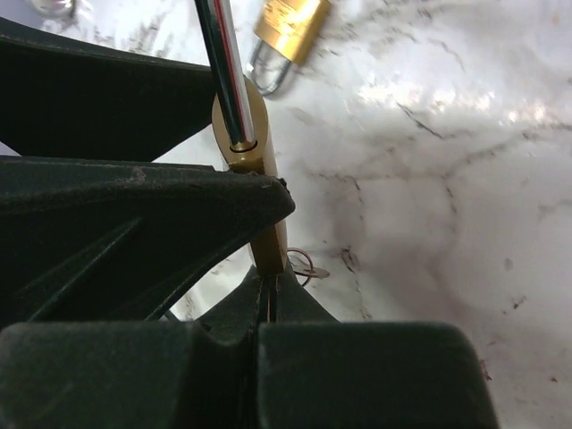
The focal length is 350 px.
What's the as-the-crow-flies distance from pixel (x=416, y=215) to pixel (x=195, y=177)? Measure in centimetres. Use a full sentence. As the crow flies, pixel (x=416, y=215) to pixel (x=195, y=177) is 10.0 centimetres.
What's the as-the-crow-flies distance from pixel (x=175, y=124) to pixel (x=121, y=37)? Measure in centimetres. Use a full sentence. As the crow flies, pixel (x=175, y=124) to pixel (x=121, y=37) is 27.3 centimetres.
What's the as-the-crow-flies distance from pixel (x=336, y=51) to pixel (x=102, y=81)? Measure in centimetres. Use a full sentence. As the crow flies, pixel (x=336, y=51) to pixel (x=102, y=81) is 10.5 centimetres.
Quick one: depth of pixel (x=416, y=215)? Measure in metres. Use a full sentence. From where the picture was taken, pixel (x=416, y=215) is about 0.145 metres away.
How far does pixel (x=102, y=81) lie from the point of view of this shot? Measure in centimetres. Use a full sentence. The z-distance from the camera to pixel (x=102, y=81) is 11.1 centimetres.
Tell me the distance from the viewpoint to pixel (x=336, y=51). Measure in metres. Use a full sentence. Pixel (x=336, y=51) is at a depth of 0.166 metres.
